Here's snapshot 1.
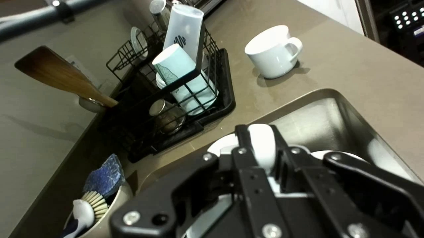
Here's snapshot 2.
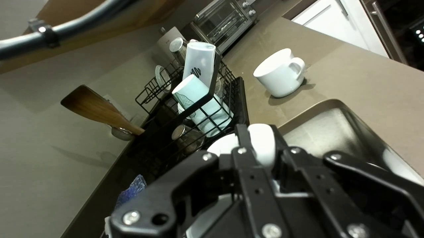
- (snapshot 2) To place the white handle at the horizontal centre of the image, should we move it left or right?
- left
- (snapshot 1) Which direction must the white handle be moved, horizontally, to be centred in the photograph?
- left
